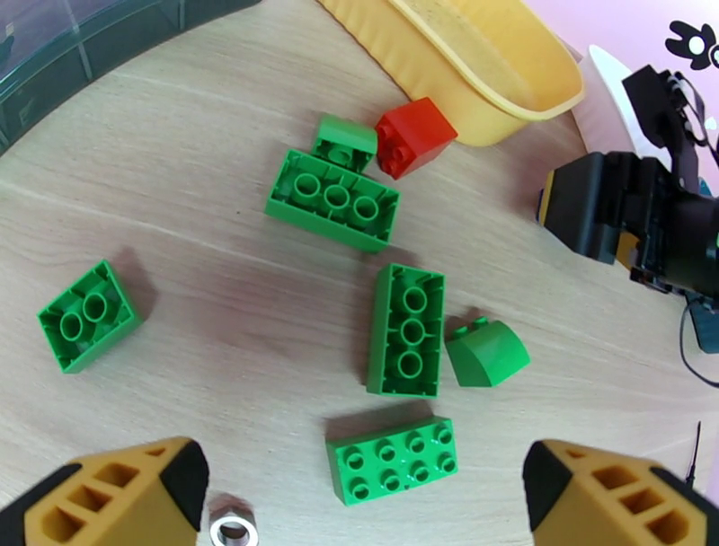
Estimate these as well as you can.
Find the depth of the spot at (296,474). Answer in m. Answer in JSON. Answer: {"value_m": 0.168}
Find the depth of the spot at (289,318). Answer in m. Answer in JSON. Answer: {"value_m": 0.185}
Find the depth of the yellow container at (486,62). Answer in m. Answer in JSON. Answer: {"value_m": 0.284}
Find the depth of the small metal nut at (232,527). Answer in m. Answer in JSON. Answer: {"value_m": 0.148}
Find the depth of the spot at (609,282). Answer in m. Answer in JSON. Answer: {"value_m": 0.280}
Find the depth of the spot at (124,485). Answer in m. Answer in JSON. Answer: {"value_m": 0.069}
